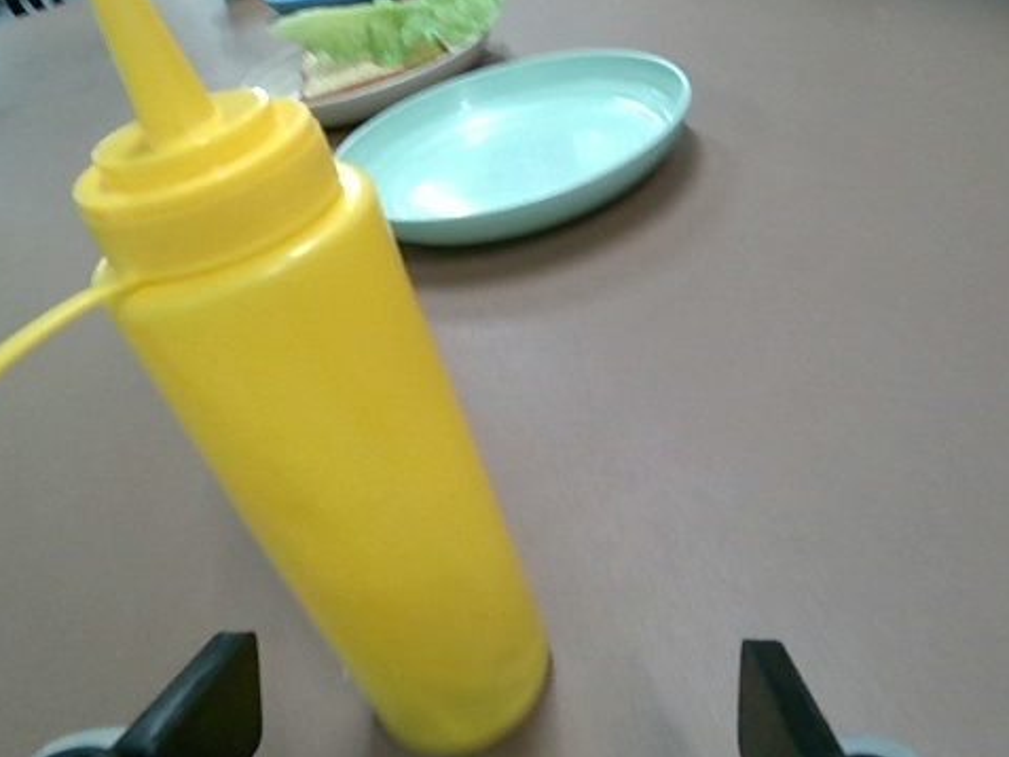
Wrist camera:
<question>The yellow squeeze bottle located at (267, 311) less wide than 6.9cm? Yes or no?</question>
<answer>yes</answer>
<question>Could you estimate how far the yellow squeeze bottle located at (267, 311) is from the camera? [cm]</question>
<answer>11.7cm</answer>
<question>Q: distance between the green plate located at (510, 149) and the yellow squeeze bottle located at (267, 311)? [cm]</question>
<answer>35.7cm</answer>
